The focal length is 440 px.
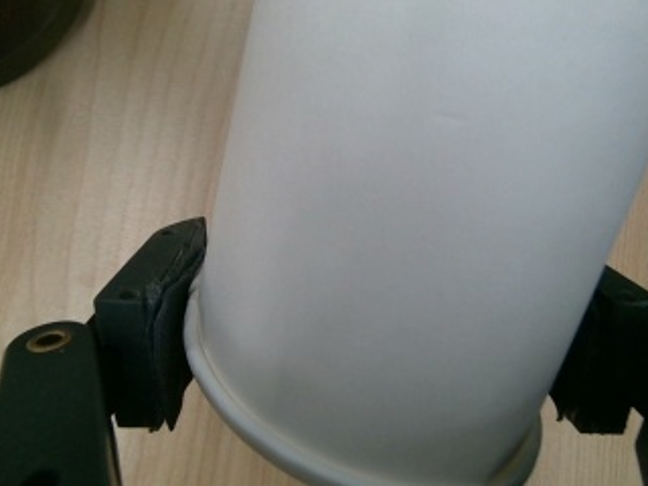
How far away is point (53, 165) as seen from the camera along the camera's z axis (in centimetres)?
14.9

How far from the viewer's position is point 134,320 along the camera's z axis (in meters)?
0.07

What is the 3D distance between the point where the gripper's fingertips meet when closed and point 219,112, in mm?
86

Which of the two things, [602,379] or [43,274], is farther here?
[43,274]

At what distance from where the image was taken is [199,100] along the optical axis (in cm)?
16.1

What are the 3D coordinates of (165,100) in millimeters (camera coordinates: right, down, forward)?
(-58, -52, 159)

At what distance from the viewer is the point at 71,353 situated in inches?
2.44

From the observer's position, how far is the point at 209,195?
6.20 inches

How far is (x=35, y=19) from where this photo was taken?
144mm

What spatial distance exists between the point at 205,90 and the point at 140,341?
12.0cm

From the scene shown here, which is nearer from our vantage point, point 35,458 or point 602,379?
point 35,458

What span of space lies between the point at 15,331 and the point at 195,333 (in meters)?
0.11

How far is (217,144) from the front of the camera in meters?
0.16

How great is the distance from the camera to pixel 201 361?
0.228 ft

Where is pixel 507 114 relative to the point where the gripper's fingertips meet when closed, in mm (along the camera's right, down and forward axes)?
(13, -20, -70)

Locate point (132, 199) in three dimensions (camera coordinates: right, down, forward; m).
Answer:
(-0.068, -0.015, 0.153)

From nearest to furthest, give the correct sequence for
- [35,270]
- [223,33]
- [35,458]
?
[35,458] < [35,270] < [223,33]

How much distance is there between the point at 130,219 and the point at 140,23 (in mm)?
75

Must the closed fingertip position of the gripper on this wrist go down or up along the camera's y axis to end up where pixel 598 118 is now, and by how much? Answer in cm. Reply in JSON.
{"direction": "up", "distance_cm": 2.0}

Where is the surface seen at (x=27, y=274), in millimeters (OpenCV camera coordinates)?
(-100, 11, 144)

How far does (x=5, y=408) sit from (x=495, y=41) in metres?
0.07

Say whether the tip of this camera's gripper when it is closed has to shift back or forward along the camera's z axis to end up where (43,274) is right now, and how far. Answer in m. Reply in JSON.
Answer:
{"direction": "forward", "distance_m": 0.031}

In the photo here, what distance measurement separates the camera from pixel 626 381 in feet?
0.22

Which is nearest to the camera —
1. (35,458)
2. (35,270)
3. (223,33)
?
(35,458)

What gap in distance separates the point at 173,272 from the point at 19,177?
0.11 m

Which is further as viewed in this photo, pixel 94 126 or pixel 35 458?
pixel 94 126

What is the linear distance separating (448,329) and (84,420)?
0.04 metres
